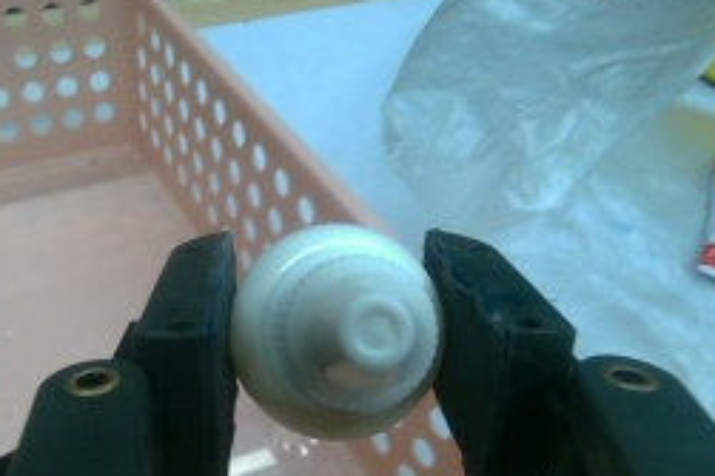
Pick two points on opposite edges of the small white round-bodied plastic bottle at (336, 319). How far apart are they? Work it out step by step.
Physical size ≈ 3.4 cm
Edges: (336, 226), (336, 437)
Apparent size = 437 − 226 = 211 px
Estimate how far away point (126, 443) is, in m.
0.066
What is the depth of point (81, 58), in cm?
27.2
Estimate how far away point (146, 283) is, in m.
0.256
